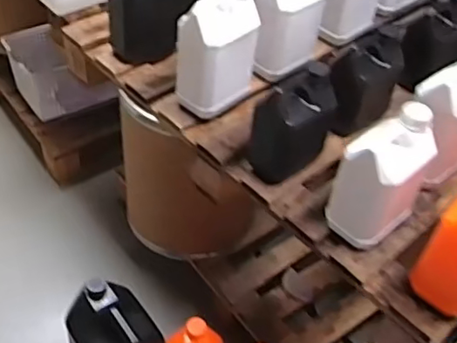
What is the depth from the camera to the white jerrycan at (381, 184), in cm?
100.6
